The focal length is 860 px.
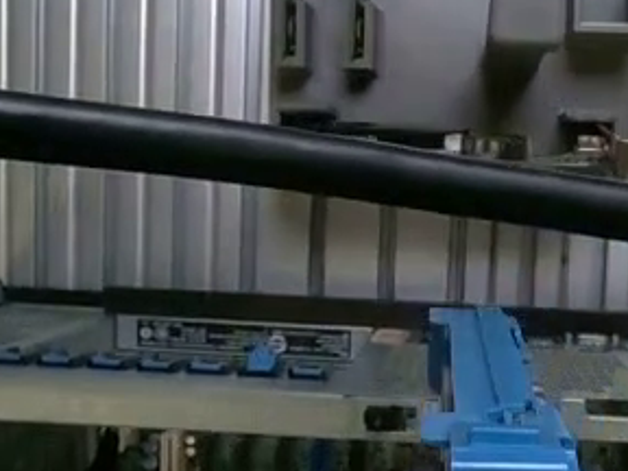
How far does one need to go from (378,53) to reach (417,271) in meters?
0.122

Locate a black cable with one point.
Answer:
[395,171]

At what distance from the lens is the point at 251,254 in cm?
49.6

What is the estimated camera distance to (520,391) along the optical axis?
151mm

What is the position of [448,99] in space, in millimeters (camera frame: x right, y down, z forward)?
(73, -74, 461)

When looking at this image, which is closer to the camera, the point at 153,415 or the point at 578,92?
the point at 153,415

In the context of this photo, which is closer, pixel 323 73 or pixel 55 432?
pixel 55 432

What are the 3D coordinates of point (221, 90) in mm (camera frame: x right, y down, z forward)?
(-50, -81, 495)

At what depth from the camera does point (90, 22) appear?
1.657 feet

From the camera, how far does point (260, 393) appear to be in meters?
0.326

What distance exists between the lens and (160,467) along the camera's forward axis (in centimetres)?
48.8

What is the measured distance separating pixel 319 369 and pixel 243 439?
6.13 inches

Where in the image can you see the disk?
(500, 387)

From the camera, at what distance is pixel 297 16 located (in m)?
0.455

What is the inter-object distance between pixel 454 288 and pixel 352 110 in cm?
11.4

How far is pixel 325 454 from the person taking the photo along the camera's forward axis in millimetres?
477

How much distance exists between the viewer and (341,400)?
1.050 feet

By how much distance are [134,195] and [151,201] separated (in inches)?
0.42

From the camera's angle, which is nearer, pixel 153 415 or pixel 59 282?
pixel 153 415
